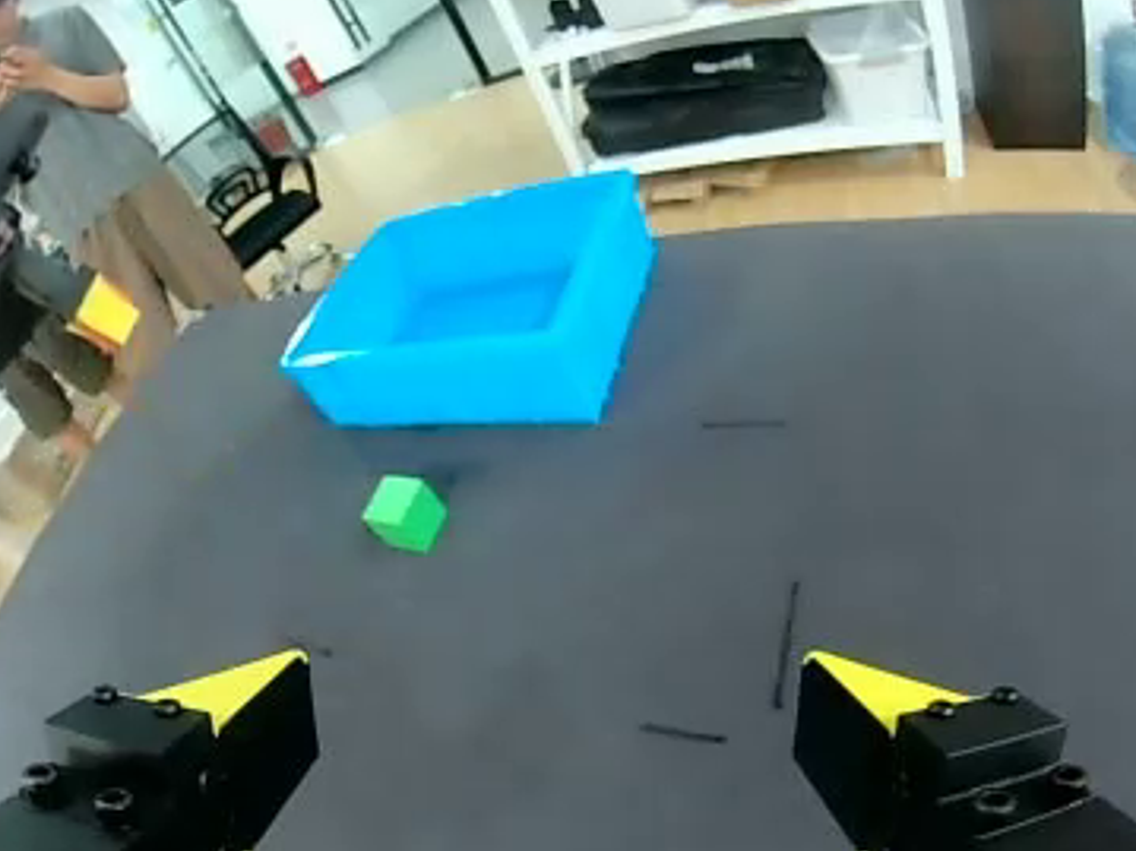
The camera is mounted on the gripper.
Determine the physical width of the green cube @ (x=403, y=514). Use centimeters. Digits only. 4.6
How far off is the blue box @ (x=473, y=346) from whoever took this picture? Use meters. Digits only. 0.358
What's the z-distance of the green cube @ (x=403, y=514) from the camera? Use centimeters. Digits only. 35.8
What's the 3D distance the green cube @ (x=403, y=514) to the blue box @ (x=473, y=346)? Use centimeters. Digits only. 9.9
